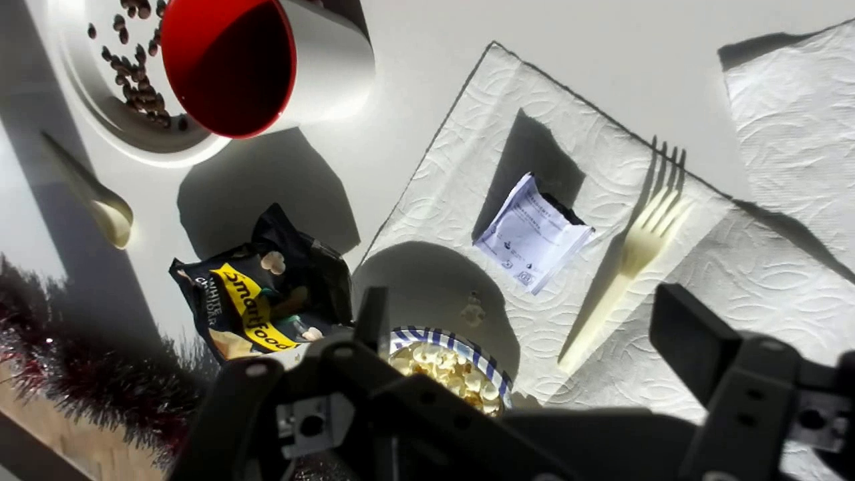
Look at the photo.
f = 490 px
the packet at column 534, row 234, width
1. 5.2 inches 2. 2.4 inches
2. 2.4 inches
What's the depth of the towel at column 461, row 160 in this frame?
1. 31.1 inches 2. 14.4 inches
2. 14.4 inches
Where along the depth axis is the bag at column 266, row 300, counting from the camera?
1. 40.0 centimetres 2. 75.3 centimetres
1. 40.0 centimetres
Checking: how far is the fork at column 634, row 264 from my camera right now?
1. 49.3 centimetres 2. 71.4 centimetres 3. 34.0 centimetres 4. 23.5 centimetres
3. 34.0 centimetres
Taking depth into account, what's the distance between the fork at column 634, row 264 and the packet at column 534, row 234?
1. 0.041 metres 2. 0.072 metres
2. 0.072 metres
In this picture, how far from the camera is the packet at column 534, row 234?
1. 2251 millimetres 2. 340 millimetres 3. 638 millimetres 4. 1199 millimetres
2. 340 millimetres
